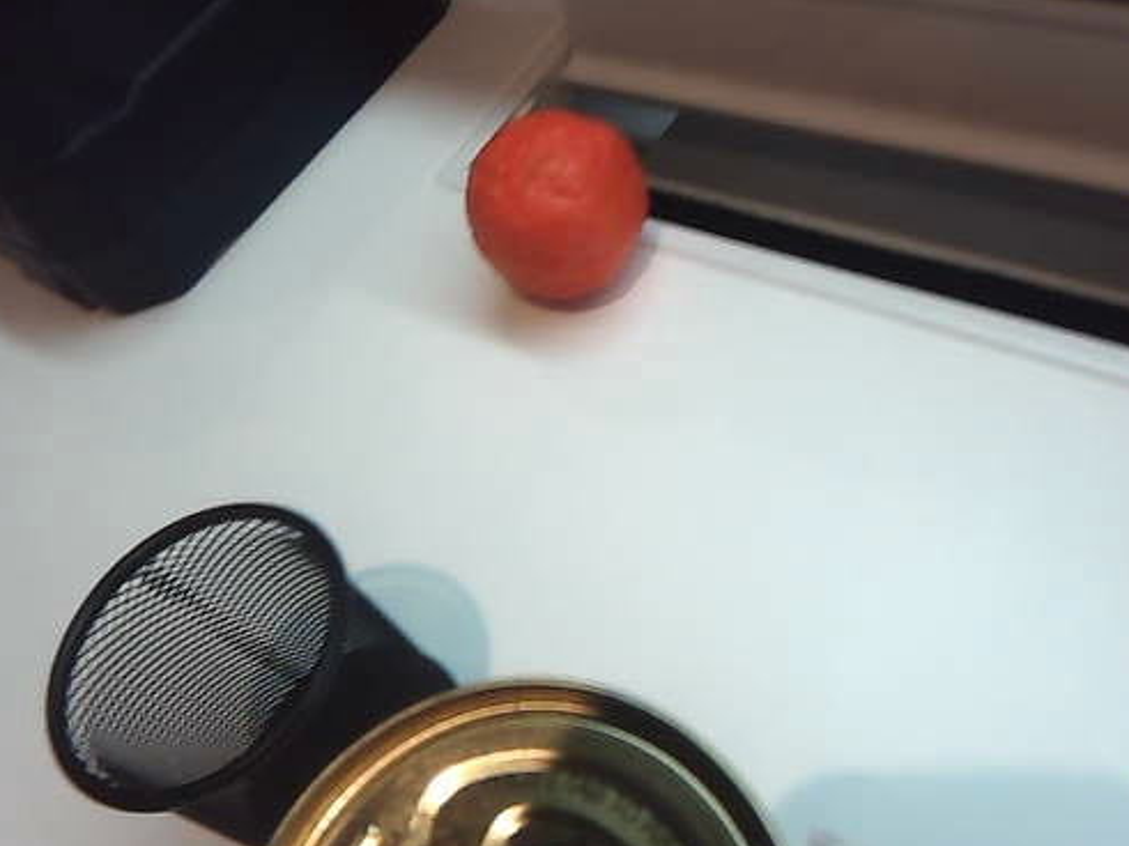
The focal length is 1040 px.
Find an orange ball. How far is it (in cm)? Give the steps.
Location: (555, 185)
Endpoints: (557, 111), (557, 300)
Size in the image = 300 - 111 = 189 px
Actual size ≈ 7.3 cm
Depth = focal length · actual size / size in the image = 1040 · 7.3 / 189 = 40.2 cm
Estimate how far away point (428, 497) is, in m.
0.42
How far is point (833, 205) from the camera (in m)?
0.44
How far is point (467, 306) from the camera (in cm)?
47.5
